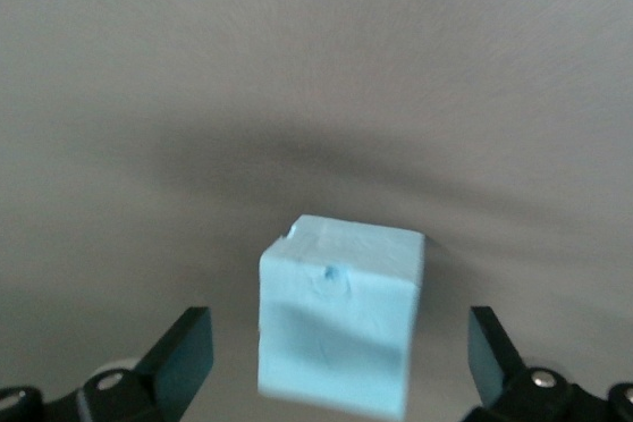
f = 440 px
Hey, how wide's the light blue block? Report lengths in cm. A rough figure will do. 6
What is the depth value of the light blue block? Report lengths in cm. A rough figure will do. 16
